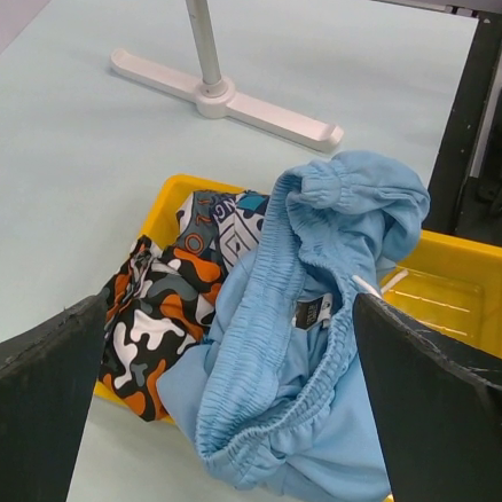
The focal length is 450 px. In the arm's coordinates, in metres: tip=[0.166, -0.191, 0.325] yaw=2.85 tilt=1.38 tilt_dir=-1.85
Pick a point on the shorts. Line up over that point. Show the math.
Shorts: pixel (311, 318)
Where the gripper would land: (258, 400)
Offset right in the image ≈ 0.042 m
Offset up in the image ≈ 0.071 m
Image right, in the arm's axes = (cos(yaw), sin(yaw)) = (cos(2.85), sin(2.85)) = (-0.958, 0.287)
Image up, in the arm's axes = (-sin(yaw), cos(yaw)) = (-0.287, -0.958)
Move = offset right × image right + offset up × image up = 0.042 × (-0.958, 0.287) + 0.071 × (-0.287, -0.958) = (-0.061, -0.056) m
Goal = tip + move = (0.166, -0.191) + (-0.061, -0.056) = (0.105, -0.247) m
Distance to move = √((-0.061)² + (-0.056)²) = 0.083 m
Lined up before the move (within 0.02 m)? 0.083 ≥ 0.02, so no
